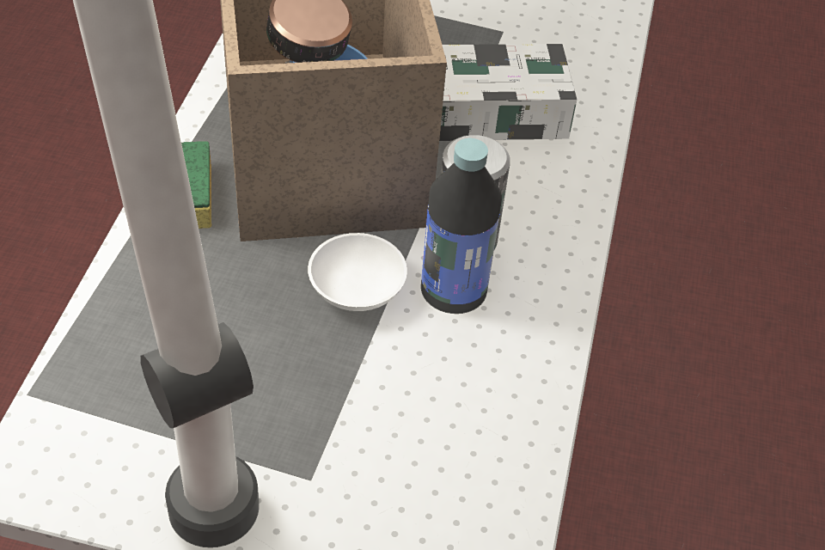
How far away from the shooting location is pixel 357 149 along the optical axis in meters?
1.181

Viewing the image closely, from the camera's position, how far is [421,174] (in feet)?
4.007

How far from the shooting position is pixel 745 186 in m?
2.418

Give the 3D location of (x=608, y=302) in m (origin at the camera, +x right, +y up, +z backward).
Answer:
(0.356, -0.049, -2.197)

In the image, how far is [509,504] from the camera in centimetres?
106.6

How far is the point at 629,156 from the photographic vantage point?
2.458 metres

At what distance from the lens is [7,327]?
6.828 feet

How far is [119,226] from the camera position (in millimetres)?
1259

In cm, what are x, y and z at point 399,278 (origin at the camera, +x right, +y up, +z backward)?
(-1.3, -0.3, -120.9)

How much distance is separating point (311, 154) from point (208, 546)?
1.272ft

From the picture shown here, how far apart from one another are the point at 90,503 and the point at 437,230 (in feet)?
1.289

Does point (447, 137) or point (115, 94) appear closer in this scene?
point (115, 94)

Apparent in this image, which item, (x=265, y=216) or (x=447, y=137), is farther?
(x=447, y=137)

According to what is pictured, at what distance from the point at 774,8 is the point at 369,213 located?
189.1cm

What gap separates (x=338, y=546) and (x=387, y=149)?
0.389 meters

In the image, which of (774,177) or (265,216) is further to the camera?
(774,177)

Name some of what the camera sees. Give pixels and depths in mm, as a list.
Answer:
- can (308,29): 1216 mm
- bowl (357,271): 1229 mm

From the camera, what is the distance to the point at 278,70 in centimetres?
109.6
